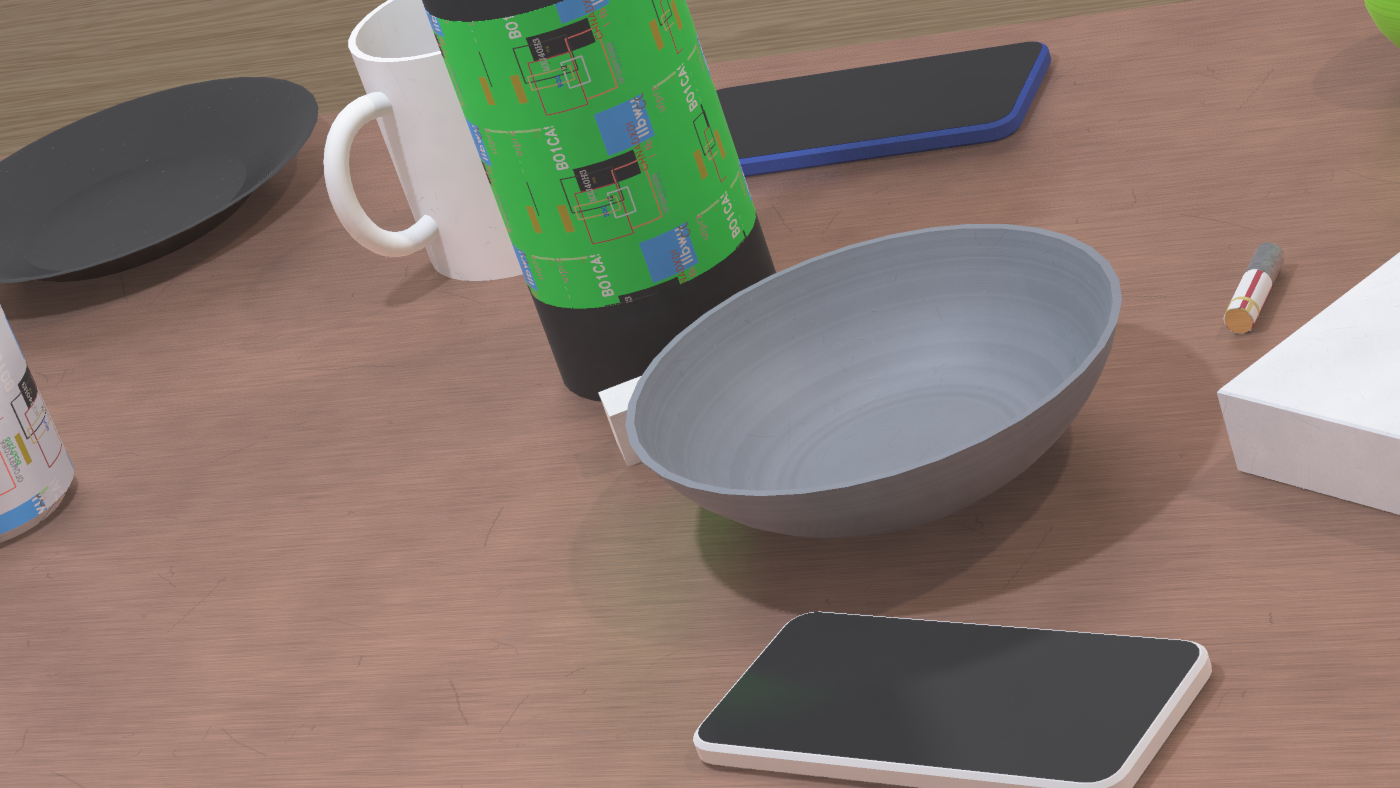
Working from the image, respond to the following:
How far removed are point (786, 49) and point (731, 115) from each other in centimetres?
240.8

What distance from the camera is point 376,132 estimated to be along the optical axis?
5.173 ft

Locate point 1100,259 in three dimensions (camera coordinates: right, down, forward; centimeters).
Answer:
(13.2, -4.4, 115.4)

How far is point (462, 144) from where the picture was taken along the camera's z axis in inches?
53.90

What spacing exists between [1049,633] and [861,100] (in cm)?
42.9

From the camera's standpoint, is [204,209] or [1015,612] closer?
[1015,612]

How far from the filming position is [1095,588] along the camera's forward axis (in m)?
1.07

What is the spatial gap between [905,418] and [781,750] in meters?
0.19

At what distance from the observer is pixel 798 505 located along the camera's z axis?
1086 mm

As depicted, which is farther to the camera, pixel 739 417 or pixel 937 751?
pixel 739 417

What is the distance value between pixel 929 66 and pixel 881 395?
264 millimetres

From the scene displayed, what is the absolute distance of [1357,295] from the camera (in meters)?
1.11

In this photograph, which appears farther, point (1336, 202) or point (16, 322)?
point (16, 322)

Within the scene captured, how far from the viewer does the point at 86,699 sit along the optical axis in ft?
3.94

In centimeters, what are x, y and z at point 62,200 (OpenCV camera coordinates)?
(-29.2, -8.9, 161.0)

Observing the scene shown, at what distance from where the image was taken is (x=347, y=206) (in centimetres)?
137.0

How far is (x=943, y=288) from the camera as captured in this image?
121.0cm
